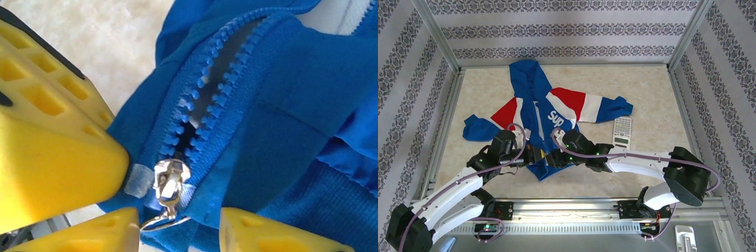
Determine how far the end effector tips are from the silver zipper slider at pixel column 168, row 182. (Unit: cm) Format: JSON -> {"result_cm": 1.9}
